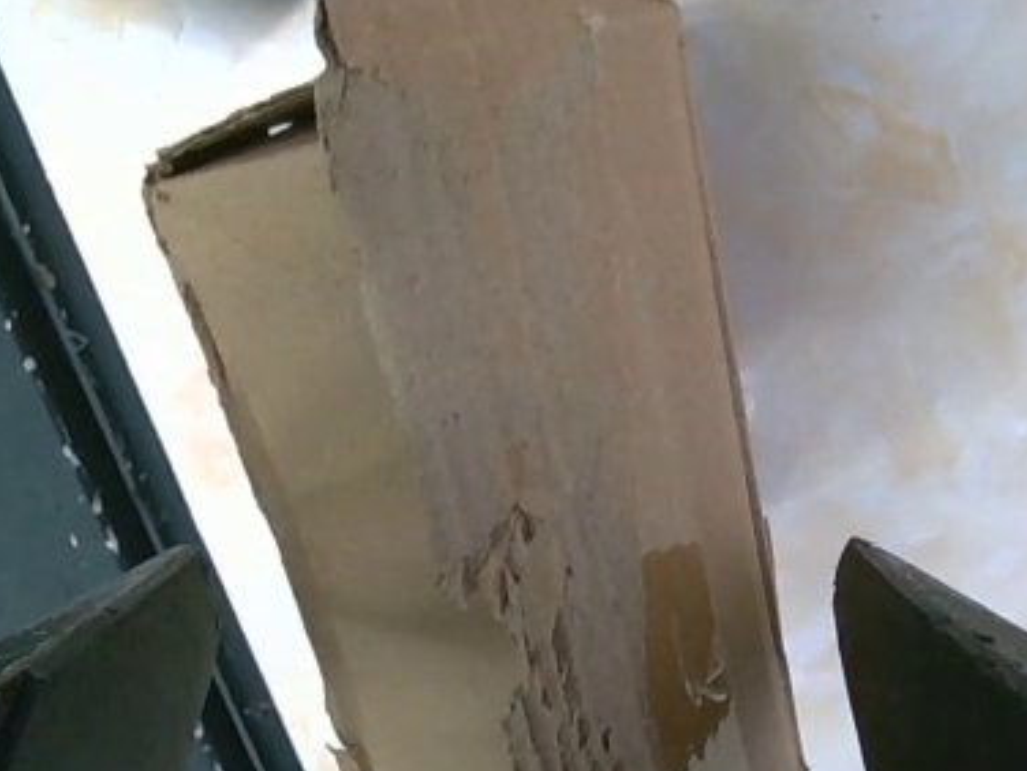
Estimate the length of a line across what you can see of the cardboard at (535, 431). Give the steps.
Actual size ~ 6.3 cm
Endpoints: (257, 481), (739, 396)
Size in pixels = sqrt((739 - 257)**2 + (481 - 396)**2) = 489 px
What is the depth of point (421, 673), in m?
0.15
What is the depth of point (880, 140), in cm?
22.3
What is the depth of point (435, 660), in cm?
14.5
